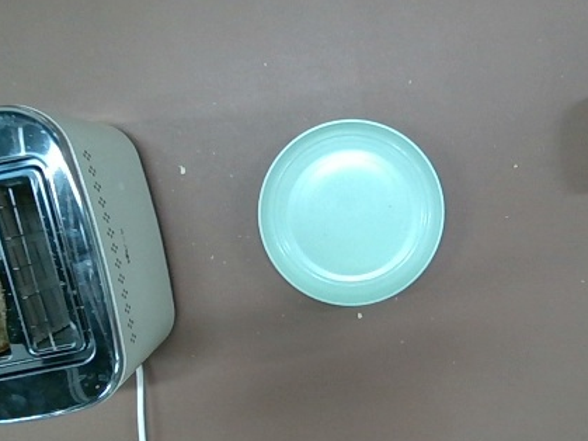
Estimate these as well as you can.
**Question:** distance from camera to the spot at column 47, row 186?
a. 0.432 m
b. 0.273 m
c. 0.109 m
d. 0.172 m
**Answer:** a. 0.432 m

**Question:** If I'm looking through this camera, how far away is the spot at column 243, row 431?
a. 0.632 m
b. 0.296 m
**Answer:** a. 0.632 m

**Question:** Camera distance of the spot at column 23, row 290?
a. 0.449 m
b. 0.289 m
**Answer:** a. 0.449 m

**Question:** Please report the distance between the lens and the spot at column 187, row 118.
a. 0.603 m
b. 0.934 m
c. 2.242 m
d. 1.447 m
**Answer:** a. 0.603 m

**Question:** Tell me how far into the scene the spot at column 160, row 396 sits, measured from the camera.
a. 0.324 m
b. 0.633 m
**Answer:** b. 0.633 m

